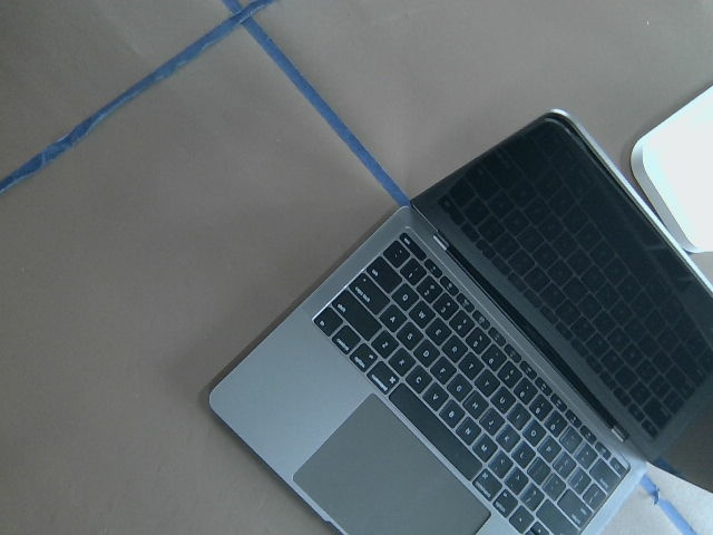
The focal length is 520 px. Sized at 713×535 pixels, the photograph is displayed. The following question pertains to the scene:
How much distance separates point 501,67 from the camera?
0.448 m

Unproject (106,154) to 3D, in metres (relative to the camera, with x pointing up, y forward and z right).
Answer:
(0.083, 0.372, -0.180)

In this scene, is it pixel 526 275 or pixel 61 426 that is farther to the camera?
pixel 526 275

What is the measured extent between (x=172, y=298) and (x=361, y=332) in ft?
0.462

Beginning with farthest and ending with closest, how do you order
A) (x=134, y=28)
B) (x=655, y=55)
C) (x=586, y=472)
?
1. (x=655, y=55)
2. (x=586, y=472)
3. (x=134, y=28)

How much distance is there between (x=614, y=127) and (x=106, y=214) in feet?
1.416

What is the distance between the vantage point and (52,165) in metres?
0.363

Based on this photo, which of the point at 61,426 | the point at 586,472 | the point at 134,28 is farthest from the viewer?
the point at 586,472

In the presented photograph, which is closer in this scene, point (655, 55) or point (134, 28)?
point (134, 28)

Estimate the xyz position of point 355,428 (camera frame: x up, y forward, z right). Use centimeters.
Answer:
(-11.8, 38.8, -0.1)

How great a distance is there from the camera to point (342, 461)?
1.261ft

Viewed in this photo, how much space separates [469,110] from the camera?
1.435 ft

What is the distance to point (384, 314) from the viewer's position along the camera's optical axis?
40.0cm

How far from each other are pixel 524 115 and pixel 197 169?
0.908 feet

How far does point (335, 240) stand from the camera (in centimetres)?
40.4

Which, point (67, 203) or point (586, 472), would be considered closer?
point (67, 203)

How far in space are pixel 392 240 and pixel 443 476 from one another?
7.35 inches

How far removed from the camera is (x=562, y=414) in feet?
1.398

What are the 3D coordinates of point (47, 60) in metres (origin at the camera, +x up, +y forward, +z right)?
(0.150, 0.368, -0.221)

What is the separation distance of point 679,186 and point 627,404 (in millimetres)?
203

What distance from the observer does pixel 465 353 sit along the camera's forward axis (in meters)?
0.413

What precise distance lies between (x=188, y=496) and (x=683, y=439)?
0.365 metres

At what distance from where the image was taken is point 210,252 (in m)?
0.382
